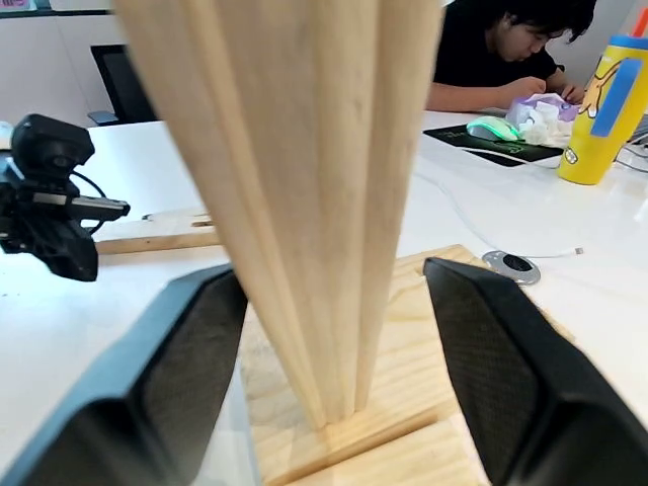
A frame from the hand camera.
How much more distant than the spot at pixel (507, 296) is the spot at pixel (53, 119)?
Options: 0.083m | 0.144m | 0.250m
0.144m

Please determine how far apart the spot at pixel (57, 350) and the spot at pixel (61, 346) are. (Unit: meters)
0.004m

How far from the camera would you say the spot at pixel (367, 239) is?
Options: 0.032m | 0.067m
0.067m

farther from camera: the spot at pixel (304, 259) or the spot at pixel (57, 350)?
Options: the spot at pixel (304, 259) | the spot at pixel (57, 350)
the spot at pixel (57, 350)

